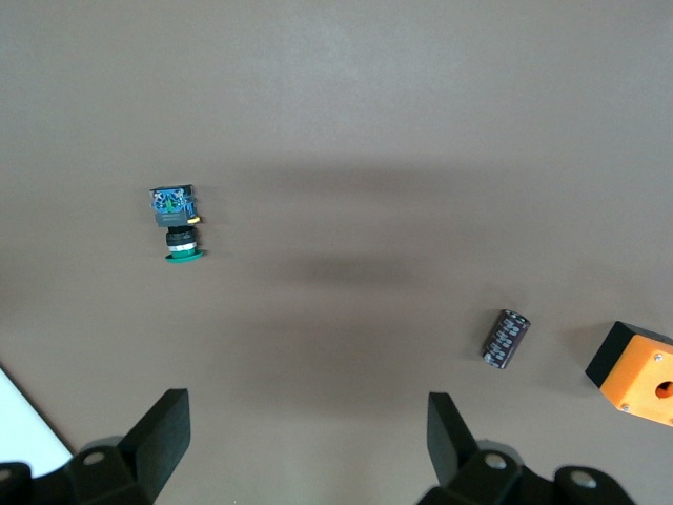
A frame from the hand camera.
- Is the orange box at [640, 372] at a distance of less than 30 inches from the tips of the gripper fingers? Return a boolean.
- true
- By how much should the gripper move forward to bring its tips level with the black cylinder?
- roughly 11.0 inches
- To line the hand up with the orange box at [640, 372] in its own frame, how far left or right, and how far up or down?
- 12.7 inches right and 3.6 inches down
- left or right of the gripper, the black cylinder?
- right
